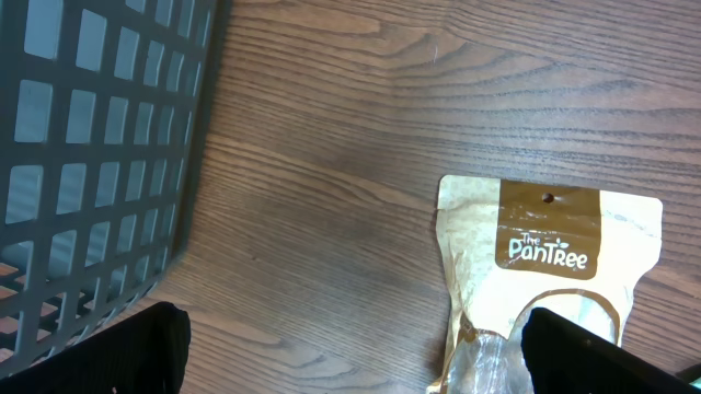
Along the gripper's pointing direction, the brown PanTree pouch near column 551, row 246 lies ahead of the fingertips by 5 inches.
The horizontal offset in the image from the tool tip to the brown PanTree pouch near column 551, row 246 is 5 inches to the right.
